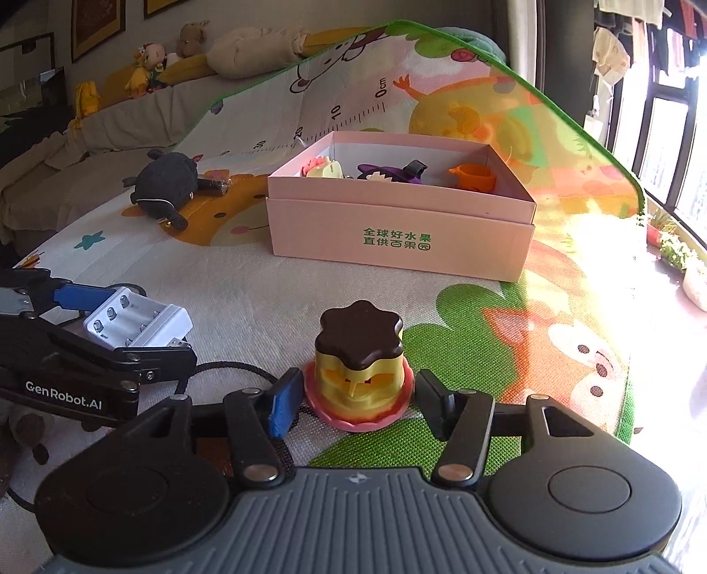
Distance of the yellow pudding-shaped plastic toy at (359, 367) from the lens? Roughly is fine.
107 millimetres
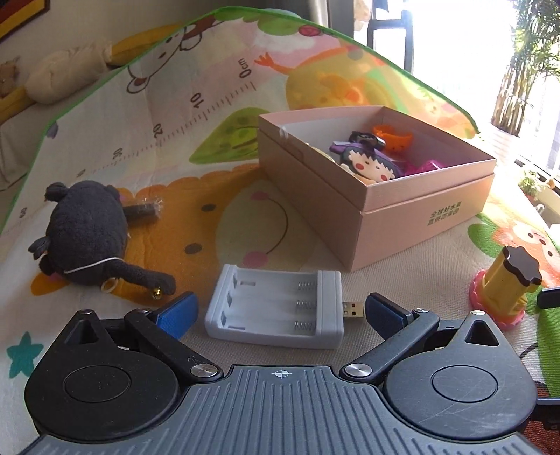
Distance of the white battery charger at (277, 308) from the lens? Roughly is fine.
151 millimetres
